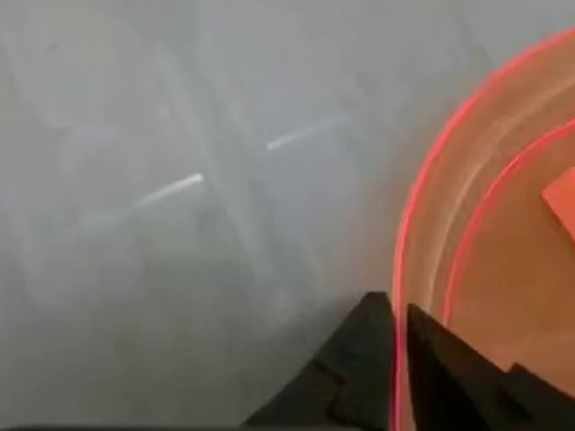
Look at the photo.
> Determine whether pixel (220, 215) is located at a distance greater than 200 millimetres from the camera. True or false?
false
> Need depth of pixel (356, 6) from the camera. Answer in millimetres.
The camera is 117 millimetres from pixel (356, 6).
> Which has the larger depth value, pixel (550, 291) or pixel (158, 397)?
Pixel (550, 291) is the more distant one.
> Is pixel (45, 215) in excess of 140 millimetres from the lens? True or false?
false
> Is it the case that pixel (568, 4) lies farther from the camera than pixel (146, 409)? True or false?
true
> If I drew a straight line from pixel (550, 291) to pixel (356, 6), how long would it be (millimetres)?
Around 75 millimetres, point to point.
